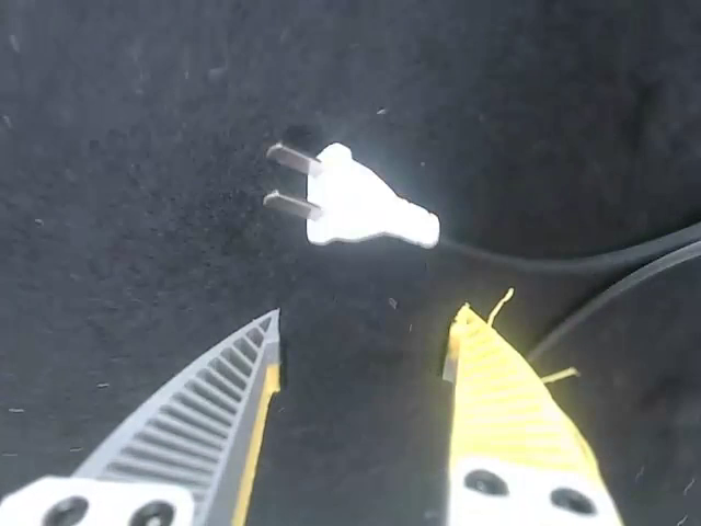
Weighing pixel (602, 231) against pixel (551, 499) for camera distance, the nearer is pixel (551, 499).
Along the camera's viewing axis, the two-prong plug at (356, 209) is 0.134 m out.
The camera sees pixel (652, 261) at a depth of 0.155 m.
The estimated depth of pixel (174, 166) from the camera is 0.132 m.
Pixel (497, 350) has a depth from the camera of 0.109 m.
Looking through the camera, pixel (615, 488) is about 0.218 m away.
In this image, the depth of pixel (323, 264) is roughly 0.151 m.
